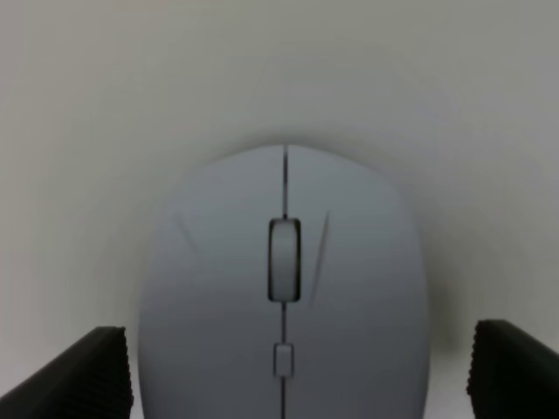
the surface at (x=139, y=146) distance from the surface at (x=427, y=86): 64 mm
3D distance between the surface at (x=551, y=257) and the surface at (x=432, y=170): 34 mm
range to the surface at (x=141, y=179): 117 mm
